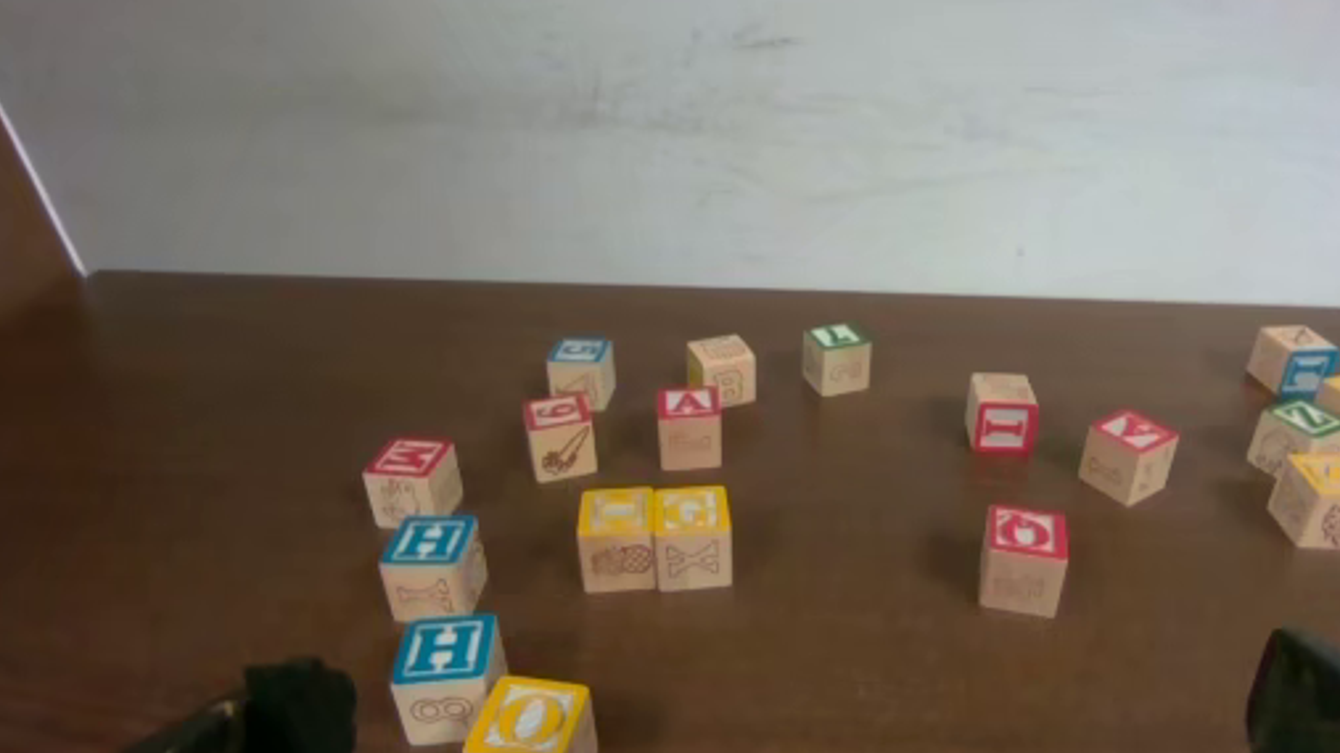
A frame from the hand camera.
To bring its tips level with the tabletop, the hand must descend 17 centimetres.
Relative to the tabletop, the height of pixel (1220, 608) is 0 centimetres.
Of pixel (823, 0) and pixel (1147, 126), pixel (823, 0) is higher.
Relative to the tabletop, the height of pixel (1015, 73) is 16 centimetres.
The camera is 25 centimetres above the tabletop.
